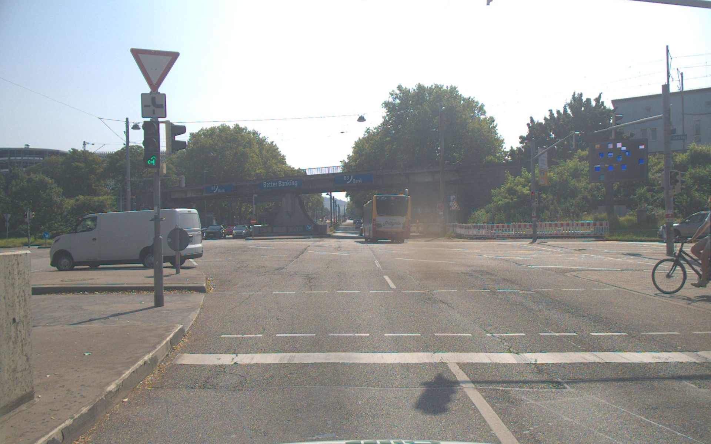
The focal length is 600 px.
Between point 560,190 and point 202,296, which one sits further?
point 560,190

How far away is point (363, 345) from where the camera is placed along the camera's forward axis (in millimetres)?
7297

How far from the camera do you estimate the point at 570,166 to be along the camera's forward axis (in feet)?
164

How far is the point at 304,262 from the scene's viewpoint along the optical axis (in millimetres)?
21855

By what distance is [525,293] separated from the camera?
12.5m

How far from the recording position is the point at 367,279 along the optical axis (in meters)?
15.8

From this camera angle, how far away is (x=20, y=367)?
416 cm

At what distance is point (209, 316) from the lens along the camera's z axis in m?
9.73

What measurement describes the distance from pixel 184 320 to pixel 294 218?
6192 cm

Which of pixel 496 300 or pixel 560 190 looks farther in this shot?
pixel 560 190

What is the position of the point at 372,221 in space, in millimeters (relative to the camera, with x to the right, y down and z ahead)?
(713, 178, 38920)

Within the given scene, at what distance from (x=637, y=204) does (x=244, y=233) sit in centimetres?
4223

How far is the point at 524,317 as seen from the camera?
9.40 m

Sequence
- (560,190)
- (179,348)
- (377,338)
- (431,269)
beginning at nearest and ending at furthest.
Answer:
1. (179,348)
2. (377,338)
3. (431,269)
4. (560,190)

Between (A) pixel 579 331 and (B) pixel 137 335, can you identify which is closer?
(B) pixel 137 335

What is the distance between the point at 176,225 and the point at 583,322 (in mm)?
13878

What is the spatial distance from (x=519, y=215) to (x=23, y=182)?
6283 centimetres

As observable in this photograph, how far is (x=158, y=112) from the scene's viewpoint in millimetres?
10762

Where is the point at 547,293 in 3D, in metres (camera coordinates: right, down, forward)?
(3.85, 1.49, 12.38)

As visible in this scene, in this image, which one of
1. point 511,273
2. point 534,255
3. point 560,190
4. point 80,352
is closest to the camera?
point 80,352

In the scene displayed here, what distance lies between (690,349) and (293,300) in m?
6.92

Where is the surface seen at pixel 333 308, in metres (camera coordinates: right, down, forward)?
(-0.50, 1.51, 10.55)

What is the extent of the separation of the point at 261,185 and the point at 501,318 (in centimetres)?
6467
